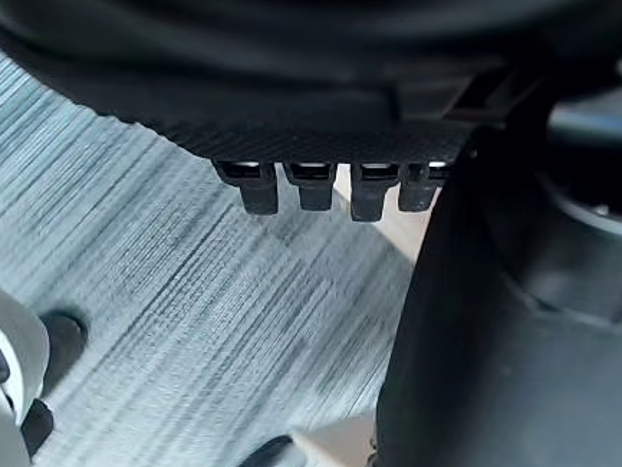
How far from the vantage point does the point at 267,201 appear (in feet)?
0.563

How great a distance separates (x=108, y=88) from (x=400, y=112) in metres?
0.037

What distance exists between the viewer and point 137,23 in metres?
0.050

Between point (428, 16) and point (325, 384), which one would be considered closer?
point (428, 16)

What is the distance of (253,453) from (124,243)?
1.058 ft

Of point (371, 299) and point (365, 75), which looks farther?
point (371, 299)

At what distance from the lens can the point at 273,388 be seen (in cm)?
58.1

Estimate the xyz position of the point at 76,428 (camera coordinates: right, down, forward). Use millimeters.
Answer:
(-274, 229, 493)

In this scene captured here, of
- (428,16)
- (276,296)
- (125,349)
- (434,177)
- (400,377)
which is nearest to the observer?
(428,16)

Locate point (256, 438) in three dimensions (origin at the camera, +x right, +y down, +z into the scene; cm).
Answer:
(-7.5, 28.0, 56.0)

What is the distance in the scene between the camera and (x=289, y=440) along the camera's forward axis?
569mm

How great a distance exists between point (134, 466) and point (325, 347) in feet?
0.944

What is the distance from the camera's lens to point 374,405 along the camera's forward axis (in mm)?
634

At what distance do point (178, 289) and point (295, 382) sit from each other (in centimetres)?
20.6

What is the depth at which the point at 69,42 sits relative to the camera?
5.3 cm

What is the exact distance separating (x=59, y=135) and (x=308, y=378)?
1.447 ft

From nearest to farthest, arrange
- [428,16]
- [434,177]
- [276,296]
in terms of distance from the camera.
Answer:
[428,16]
[434,177]
[276,296]

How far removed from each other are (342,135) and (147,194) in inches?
21.48

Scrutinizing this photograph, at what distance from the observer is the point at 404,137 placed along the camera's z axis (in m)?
0.071

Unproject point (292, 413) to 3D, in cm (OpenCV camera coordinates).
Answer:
(-2.7, 25.4, 58.3)

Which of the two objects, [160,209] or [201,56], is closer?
[201,56]

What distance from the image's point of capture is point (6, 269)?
1.669 feet

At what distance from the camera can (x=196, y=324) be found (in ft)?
1.847
